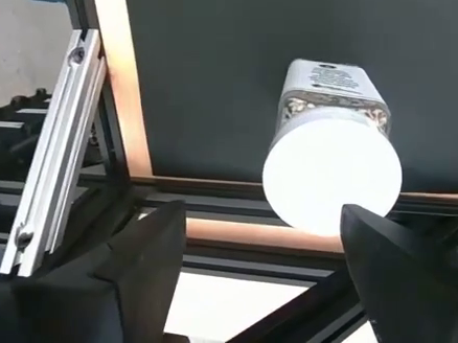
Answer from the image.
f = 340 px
> whats the distance to the white-capped jar from the gripper fingers
(Unit: inches)
About 1.2 in from the white-capped jar.
